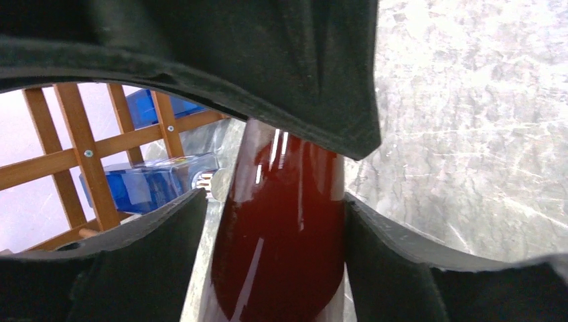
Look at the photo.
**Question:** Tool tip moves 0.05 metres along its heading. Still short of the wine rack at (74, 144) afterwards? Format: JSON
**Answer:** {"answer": true}

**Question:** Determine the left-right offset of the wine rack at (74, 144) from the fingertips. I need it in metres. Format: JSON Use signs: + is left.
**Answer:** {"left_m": 0.216}

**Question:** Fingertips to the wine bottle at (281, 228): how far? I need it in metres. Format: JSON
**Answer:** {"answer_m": 0.042}

